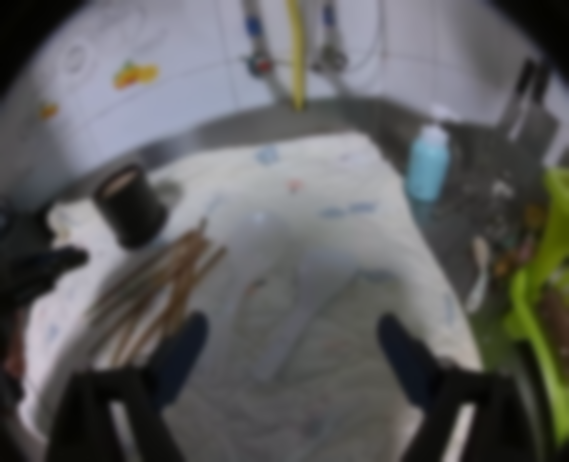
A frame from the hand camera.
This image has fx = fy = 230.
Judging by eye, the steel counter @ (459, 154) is 32.9 cm from the camera.
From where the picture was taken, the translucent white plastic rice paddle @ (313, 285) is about 23.3 cm away.
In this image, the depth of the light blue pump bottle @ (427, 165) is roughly 27.9 cm.
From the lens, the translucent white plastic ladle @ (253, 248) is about 27.6 cm away.
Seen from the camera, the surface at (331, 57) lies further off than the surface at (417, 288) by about 10.4 cm.
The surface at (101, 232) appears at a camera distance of 38.7 cm.
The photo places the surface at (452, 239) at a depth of 26.2 cm.
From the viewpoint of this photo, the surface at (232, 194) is 37.8 cm away.
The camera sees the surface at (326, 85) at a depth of 40.5 cm.
